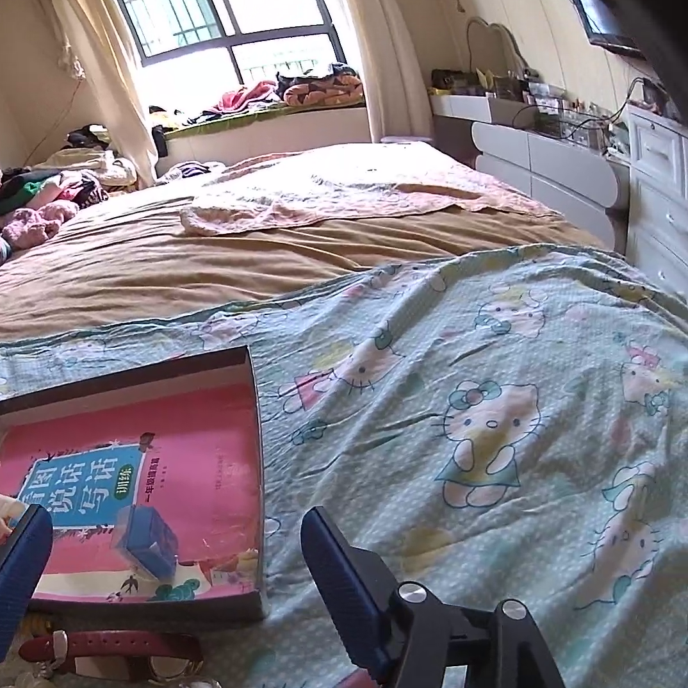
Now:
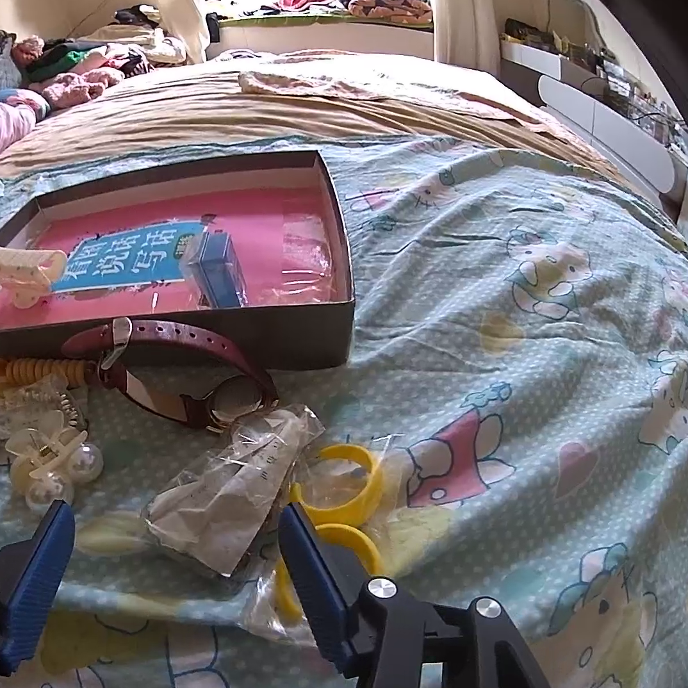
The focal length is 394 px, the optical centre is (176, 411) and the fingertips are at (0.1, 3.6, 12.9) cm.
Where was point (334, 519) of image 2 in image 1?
out of view
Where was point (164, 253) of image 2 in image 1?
[107, 492]
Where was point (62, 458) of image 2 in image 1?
out of view
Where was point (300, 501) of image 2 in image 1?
out of view
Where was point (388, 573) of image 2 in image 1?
out of view
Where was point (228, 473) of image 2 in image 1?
out of view
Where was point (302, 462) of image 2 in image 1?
out of view
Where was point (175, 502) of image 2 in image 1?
out of view
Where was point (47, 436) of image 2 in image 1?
out of view
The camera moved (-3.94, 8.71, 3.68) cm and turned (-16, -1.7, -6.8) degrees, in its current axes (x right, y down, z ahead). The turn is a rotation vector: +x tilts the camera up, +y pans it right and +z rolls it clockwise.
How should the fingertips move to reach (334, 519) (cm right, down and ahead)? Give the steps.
Match in image 1: out of view, so can't triangulate
Depth by eye ≈ 12.6 cm
Right of the camera ≈ 5.5 cm
Down from the camera ≈ 3.8 cm
Offset = (right, down, depth) - fingertips = (5.5, 3.8, 12.6) - (0.1, 3.6, 12.9) = (5.4, 0.2, -0.3) cm
Is that point where the fingertips would close? no
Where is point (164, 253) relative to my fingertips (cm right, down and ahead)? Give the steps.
Match in image 1: (107, 492)
Lens distortion: too large to triangulate
Depth by eye ≈ 27.5 cm
Right of the camera ≈ -0.9 cm
Down from the camera ≈ -11.6 cm
Offset = (right, down, depth) - fingertips = (-0.9, -11.6, 27.5) - (0.1, 3.6, 12.9) = (-1.0, -15.2, 14.6) cm
Is that point where the fingertips would close? no
